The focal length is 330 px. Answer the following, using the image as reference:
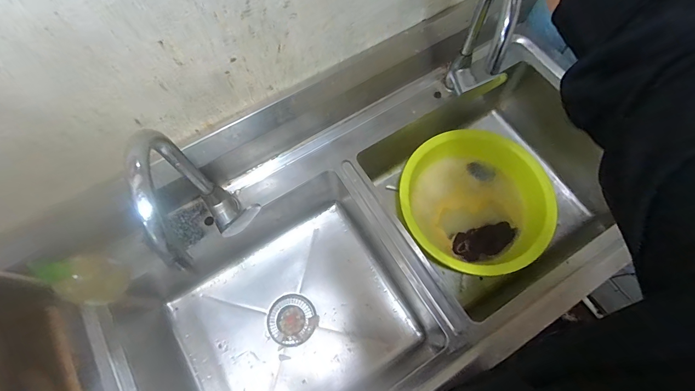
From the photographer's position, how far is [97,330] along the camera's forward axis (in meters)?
0.607

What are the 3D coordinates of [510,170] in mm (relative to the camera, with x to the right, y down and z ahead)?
(412, -64, 845)

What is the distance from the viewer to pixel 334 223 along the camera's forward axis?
3.029 feet

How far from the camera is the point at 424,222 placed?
2.891ft

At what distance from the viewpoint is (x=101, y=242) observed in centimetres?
58.3

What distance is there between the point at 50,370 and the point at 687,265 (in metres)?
1.031

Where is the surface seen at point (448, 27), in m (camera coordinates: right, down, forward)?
(0.217, -0.362, 0.719)

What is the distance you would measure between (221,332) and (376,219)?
466 mm

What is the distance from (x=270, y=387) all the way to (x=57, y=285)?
47.0 centimetres

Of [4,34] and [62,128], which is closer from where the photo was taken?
[4,34]

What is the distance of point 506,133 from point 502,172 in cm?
17.2

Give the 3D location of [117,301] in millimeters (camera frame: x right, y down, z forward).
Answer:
(-422, 194, 613)

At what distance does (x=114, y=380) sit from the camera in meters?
0.582

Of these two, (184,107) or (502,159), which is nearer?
(184,107)

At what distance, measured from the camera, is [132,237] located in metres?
0.621

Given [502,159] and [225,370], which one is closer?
[225,370]

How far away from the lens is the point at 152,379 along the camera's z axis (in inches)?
24.12

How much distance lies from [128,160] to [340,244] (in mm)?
535

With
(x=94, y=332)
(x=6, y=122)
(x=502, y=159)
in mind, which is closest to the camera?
(x=6, y=122)

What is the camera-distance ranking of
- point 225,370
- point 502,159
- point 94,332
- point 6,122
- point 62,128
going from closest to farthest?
point 6,122 → point 62,128 → point 94,332 → point 225,370 → point 502,159

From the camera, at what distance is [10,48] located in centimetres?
35.0

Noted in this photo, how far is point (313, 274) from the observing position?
2.858 ft

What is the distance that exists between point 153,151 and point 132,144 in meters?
0.036
